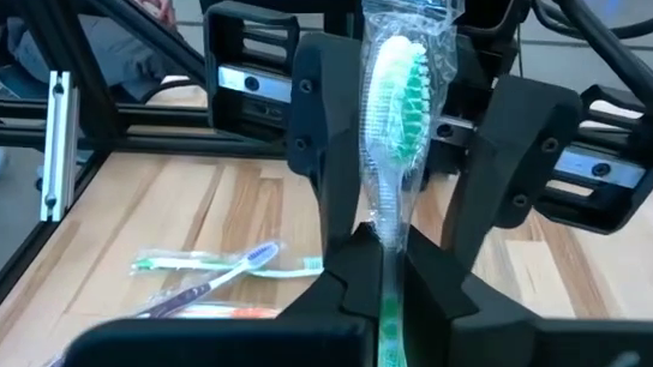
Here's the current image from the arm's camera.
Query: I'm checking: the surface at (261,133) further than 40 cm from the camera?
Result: No.
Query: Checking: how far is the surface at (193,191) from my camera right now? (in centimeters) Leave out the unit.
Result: 43.9
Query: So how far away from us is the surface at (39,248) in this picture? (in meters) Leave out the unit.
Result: 0.385
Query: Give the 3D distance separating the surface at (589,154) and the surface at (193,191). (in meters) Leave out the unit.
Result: 0.388
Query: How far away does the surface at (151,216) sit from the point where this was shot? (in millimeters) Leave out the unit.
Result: 414
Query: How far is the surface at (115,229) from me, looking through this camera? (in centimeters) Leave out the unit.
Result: 40.2
